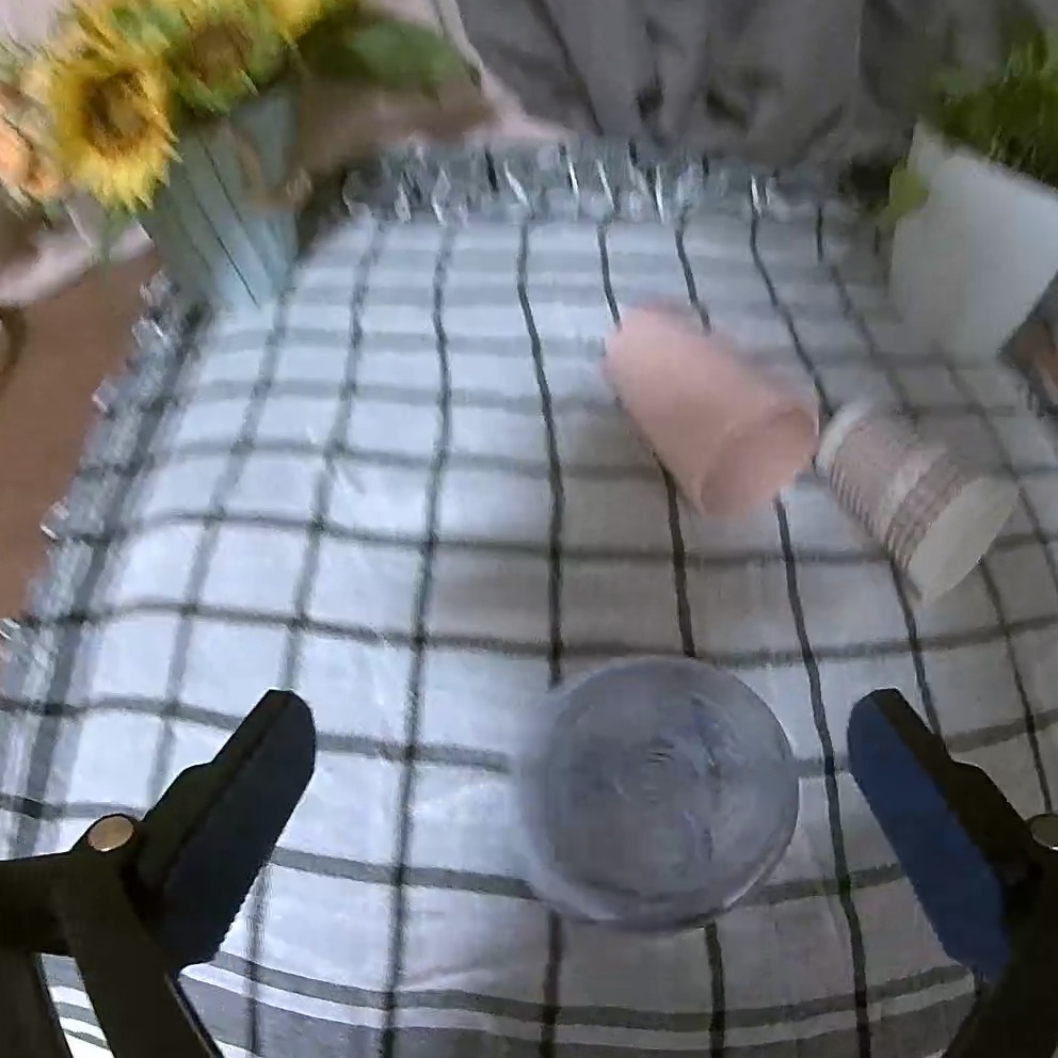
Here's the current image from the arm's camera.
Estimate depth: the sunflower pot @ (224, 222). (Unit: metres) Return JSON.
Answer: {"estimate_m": 0.369}
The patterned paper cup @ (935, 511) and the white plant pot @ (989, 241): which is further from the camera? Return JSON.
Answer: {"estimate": "white plant pot"}
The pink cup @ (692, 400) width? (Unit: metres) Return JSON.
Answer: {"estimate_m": 0.063}
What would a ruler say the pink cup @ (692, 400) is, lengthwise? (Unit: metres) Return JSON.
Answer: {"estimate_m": 0.119}
